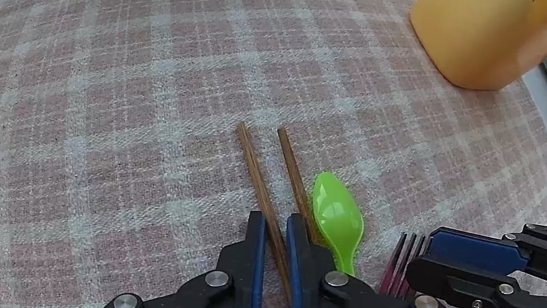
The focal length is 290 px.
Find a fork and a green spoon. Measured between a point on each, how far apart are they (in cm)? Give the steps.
Fork: at (392, 284), depth ≈ 12.5 cm
Green spoon: at (337, 213), depth ≈ 12.9 cm
Difference across the image ≈ 4.9 cm
Depth difference = 12.9 - 12.5 = 0.4 cm
Distance = √(difference across the image² + depth difference²) = √(4.9² + 0.4²) = 4.9 cm
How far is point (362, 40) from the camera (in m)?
0.195
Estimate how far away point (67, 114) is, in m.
0.123
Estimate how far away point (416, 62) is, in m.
0.203
